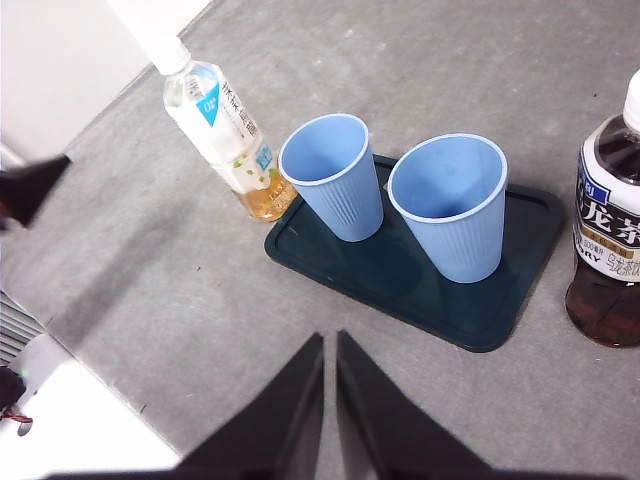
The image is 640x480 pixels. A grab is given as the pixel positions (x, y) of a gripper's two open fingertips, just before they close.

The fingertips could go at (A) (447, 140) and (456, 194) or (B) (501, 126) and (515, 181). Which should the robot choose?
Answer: A

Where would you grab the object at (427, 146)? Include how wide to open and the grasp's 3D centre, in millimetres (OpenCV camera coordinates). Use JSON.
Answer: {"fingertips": [[400, 236], [517, 188]], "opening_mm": 90, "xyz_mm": [96, -19, 334]}

